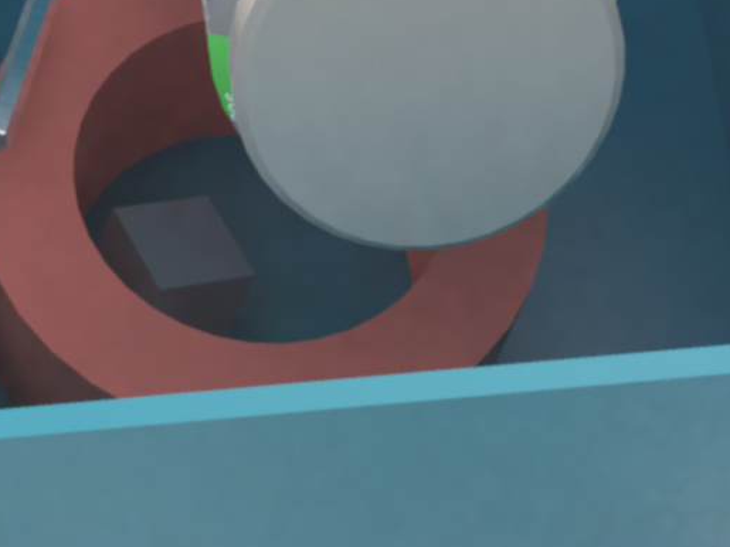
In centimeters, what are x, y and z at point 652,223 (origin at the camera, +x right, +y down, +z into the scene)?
(6.5, -1.1, 47.3)

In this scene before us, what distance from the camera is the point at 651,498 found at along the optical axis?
12.39 inches

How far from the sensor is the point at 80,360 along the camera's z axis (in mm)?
391

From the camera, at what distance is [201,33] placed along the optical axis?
0.435 m

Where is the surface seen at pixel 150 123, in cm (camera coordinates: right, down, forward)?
(-4.7, -3.3, 45.7)

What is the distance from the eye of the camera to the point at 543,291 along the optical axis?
46.6 cm

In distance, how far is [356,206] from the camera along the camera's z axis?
1.139 feet

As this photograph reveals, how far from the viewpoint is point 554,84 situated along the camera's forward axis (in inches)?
13.39

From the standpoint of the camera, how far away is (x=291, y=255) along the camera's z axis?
470 millimetres

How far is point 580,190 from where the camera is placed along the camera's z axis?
0.477 m
